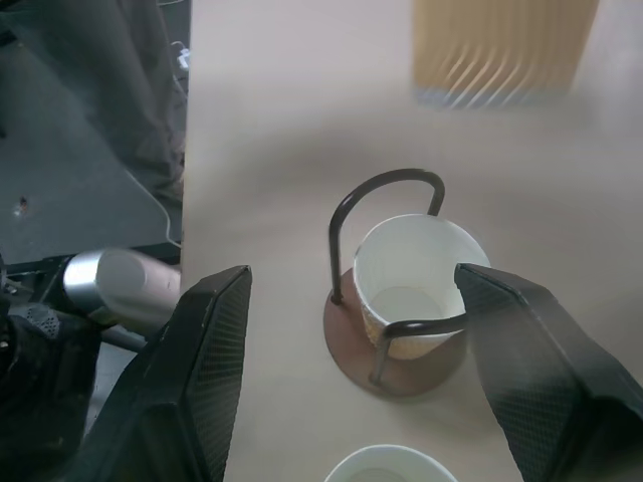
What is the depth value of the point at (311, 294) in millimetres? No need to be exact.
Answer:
Approximately 309 mm.
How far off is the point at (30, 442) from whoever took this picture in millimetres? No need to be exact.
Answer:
Approximately 367 mm.
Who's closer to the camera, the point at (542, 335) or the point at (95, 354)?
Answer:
The point at (542, 335).
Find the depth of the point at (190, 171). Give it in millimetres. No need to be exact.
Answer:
Approximately 379 mm.
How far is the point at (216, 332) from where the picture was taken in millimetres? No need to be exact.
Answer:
Approximately 72 mm.
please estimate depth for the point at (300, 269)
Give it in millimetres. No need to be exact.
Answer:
Approximately 320 mm.
